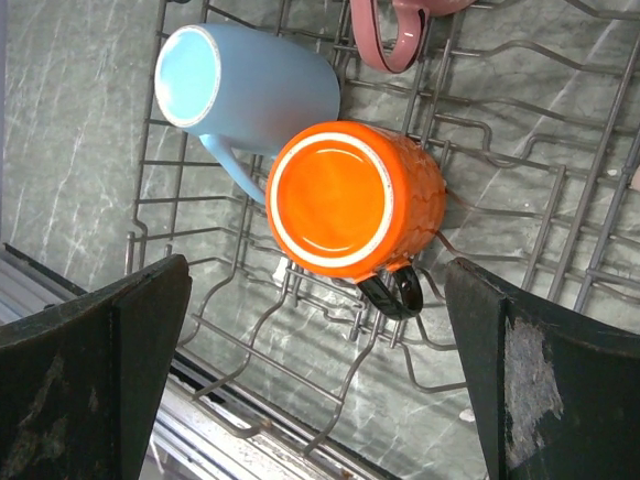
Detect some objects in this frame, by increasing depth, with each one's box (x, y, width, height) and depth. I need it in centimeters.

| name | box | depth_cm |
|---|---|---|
| orange mug | [267, 121, 179, 199] | 22.3 |
| light blue mug | [154, 24, 186, 180] | 23.8 |

